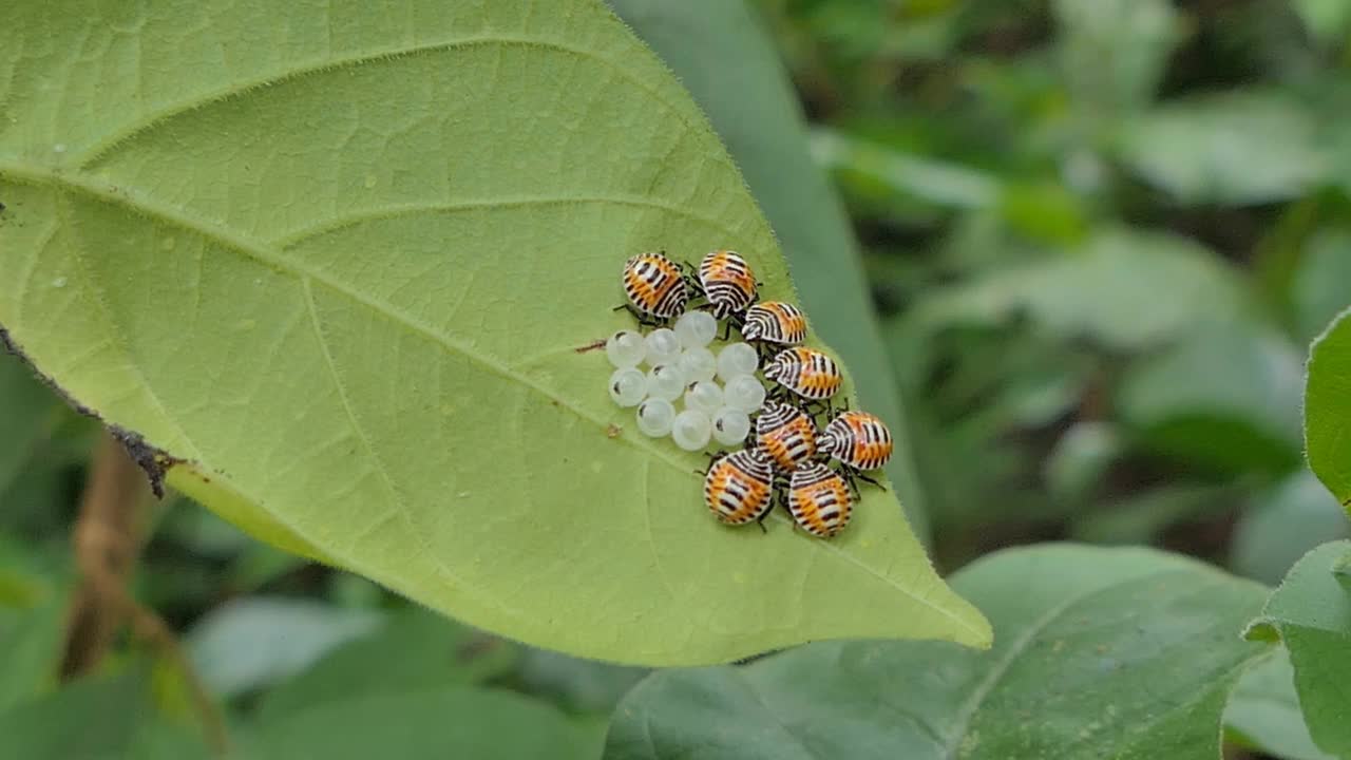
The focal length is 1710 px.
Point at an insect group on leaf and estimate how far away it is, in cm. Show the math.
Pixel: (741, 395)
Endpoints: (625, 263), (849, 519)
Size in the image = √((849 - 625)² + (519 - 263)²) = 340 px
Actual size ≈ 1.2 cm
Depth = focal length · actual size / size in the image = 1710 · 1.2 / 340 = 6.0 cm
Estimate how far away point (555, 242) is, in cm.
5.8
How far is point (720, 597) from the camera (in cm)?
5.6
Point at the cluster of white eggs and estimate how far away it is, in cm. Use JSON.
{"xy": [686, 383], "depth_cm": 6.2}
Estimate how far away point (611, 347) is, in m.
0.058
